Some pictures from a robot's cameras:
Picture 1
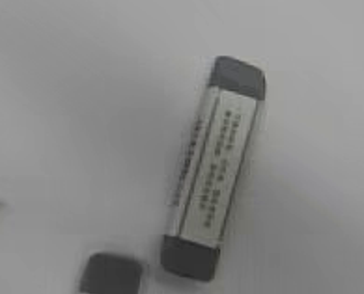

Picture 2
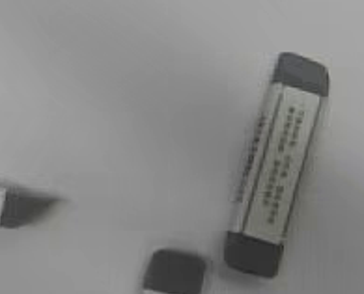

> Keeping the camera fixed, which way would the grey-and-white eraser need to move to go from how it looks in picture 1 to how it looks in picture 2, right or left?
right
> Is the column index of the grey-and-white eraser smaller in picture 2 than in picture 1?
no
